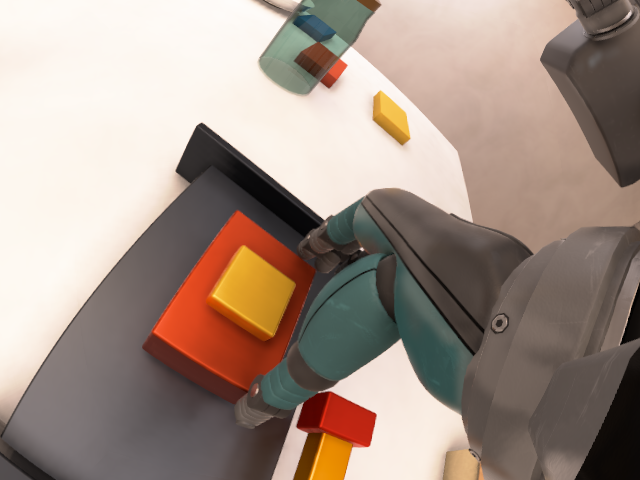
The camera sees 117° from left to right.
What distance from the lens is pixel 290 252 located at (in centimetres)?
21.1

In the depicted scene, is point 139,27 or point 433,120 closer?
point 139,27

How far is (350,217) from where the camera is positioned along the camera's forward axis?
0.152 metres

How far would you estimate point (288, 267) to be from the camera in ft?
0.667

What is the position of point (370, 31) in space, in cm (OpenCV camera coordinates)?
(36.0, -148.8, 186.7)

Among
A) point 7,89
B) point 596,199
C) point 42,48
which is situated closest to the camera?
point 7,89

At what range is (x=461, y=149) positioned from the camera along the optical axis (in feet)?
7.443

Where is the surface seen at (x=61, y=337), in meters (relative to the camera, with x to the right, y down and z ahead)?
(-0.148, 0.056, 0.130)

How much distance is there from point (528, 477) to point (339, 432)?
5.31 inches

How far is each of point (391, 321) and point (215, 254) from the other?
12.0 cm

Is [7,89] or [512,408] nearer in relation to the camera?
[512,408]

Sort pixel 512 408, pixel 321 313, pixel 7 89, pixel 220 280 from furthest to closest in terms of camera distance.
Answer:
pixel 7 89 > pixel 220 280 > pixel 321 313 > pixel 512 408

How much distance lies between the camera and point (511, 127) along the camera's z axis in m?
2.006

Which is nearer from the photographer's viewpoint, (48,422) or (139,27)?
(48,422)

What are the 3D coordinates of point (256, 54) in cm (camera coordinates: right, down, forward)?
(-12.0, -35.1, 51.1)

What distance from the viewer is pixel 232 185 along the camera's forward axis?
269 mm

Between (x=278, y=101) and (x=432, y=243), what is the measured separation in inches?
18.16

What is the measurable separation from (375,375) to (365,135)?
46.5 cm

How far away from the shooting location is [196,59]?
39.3cm

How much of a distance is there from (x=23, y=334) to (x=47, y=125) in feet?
0.648

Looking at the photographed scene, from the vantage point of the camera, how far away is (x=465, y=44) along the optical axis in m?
1.728

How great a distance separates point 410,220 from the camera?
0.094m

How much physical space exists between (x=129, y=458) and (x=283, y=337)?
0.120m
